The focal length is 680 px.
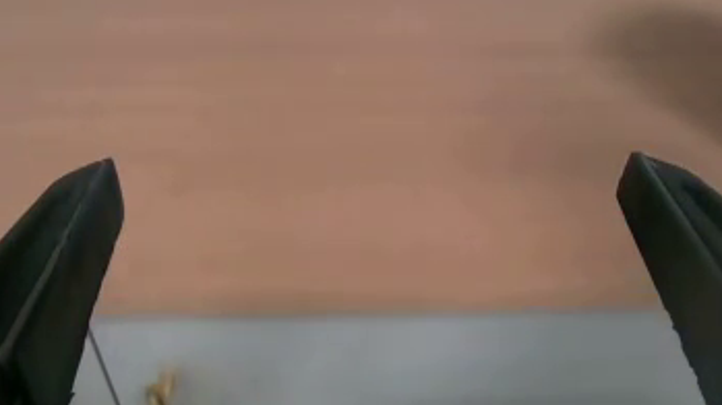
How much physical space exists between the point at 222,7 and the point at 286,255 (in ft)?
1.068

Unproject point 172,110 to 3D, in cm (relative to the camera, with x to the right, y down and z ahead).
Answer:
(-13.5, -6.6, 47.6)

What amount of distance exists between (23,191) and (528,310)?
1.014 feet

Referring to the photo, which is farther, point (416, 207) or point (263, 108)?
point (263, 108)

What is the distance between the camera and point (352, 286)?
13.95 inches

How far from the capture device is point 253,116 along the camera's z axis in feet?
1.547

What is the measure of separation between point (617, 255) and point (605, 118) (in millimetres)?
140

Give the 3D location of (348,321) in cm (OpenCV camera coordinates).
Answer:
(-0.7, 6.4, 35.9)

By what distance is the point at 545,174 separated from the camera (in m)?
0.432

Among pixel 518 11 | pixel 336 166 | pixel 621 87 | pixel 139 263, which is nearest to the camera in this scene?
pixel 139 263

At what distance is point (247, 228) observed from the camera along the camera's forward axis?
1.265 feet

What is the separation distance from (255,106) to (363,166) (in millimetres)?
102

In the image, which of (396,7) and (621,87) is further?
(396,7)

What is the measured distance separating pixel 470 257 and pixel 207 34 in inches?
12.59

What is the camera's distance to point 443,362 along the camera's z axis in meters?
0.406

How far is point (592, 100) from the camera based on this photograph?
50.0 centimetres

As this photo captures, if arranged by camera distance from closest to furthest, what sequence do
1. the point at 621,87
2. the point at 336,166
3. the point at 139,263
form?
the point at 139,263 → the point at 336,166 → the point at 621,87

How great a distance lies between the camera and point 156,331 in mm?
359

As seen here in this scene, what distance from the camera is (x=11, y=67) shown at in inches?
20.36

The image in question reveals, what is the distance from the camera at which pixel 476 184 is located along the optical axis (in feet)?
1.383

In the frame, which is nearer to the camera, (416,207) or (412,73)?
(416,207)

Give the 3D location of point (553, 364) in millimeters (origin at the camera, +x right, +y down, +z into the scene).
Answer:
(119, 101, 418)

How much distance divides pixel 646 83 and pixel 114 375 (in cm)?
43.5
